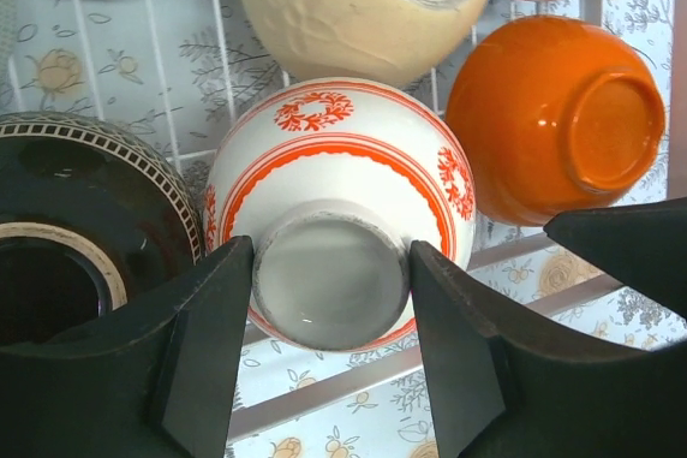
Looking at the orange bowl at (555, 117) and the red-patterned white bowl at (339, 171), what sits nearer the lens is the red-patterned white bowl.
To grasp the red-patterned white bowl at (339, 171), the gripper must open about 3.9 inches.
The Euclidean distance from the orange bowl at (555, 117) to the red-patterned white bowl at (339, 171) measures 4.7 inches.
